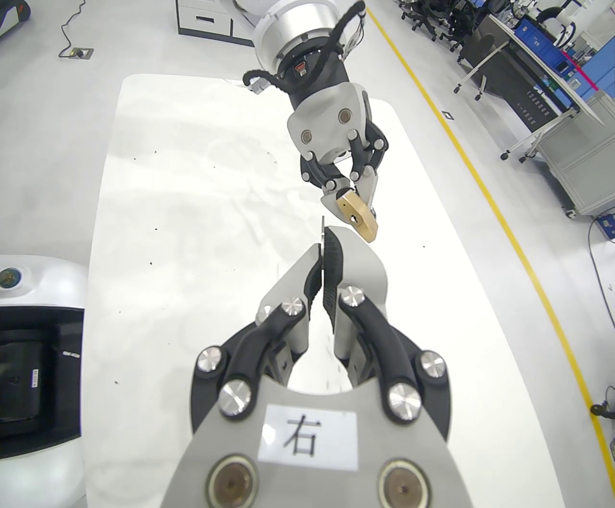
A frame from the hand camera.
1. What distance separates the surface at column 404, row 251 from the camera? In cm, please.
That's 39.7 cm.
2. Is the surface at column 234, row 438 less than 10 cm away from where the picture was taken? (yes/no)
yes
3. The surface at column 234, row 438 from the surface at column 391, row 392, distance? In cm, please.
approx 4.4 cm
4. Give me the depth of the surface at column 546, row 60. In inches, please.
Roughly 76.1 in.
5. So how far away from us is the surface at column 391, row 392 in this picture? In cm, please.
The depth is 6.1 cm.
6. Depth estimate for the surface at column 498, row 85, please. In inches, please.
About 96.8 in from the camera.
